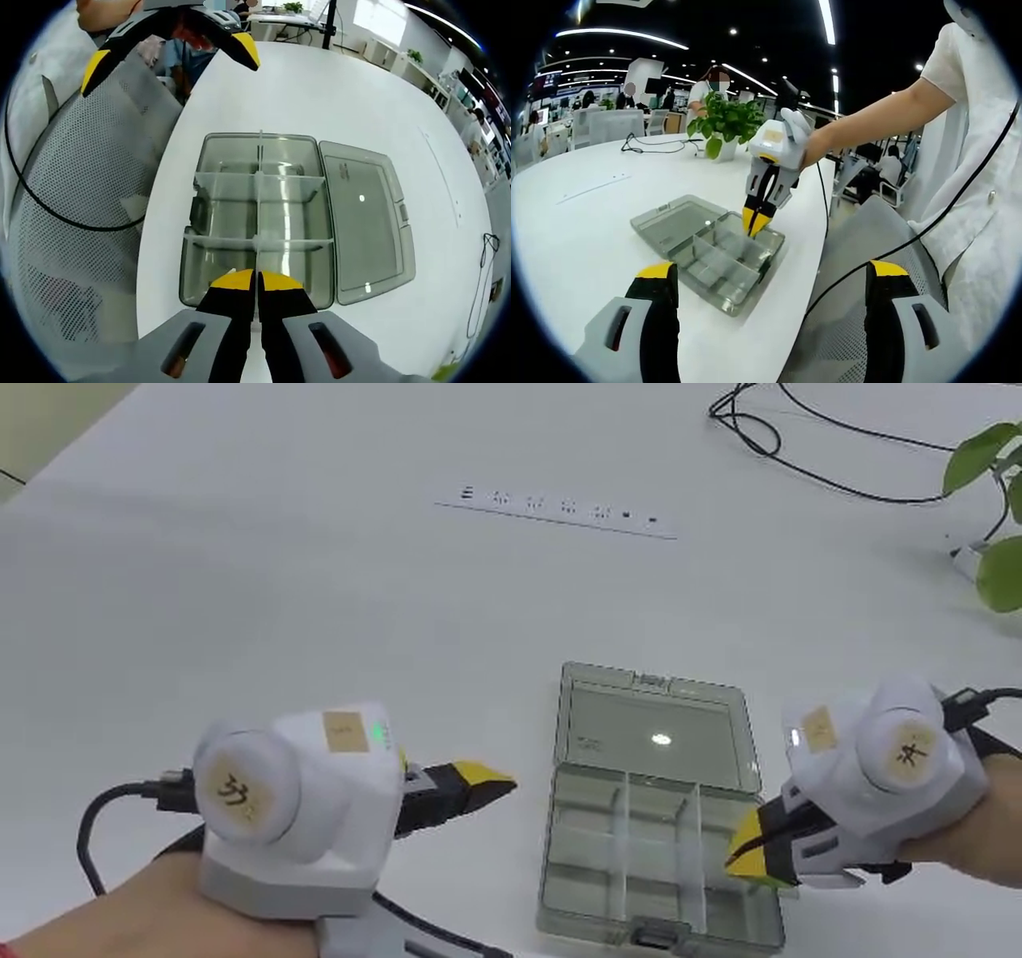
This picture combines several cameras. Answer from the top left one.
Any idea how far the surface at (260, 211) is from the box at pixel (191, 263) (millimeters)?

about 88 mm

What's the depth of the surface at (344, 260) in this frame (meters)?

about 0.127 m

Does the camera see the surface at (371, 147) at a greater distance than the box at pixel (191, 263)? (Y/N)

Y

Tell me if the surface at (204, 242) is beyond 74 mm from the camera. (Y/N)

Y

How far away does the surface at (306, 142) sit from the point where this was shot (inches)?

about 6.4 in

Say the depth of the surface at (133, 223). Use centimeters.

about 16.7 cm

